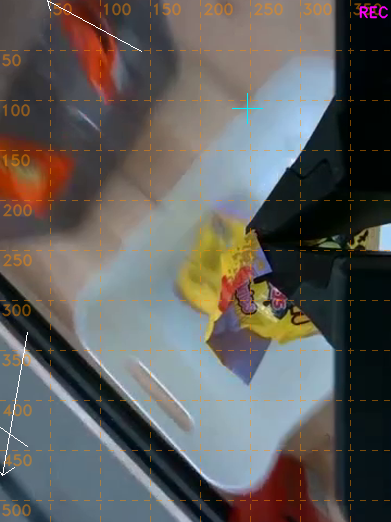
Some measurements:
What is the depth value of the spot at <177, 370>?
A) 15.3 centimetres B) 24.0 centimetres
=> B) 24.0 centimetres
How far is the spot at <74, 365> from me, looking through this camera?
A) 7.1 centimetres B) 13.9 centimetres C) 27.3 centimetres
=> C) 27.3 centimetres
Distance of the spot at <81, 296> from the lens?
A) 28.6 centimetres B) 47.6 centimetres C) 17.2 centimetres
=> A) 28.6 centimetres
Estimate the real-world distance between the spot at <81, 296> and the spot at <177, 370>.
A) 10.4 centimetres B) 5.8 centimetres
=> A) 10.4 centimetres
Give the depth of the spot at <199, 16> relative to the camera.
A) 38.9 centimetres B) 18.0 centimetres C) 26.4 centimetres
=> C) 26.4 centimetres
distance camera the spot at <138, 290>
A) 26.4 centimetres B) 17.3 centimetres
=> A) 26.4 centimetres
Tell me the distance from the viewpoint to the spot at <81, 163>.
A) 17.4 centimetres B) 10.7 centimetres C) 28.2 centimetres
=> C) 28.2 centimetres
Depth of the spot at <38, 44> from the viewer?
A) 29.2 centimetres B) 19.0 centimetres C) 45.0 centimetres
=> A) 29.2 centimetres
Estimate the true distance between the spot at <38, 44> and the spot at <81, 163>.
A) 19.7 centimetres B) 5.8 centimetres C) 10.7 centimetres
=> C) 10.7 centimetres
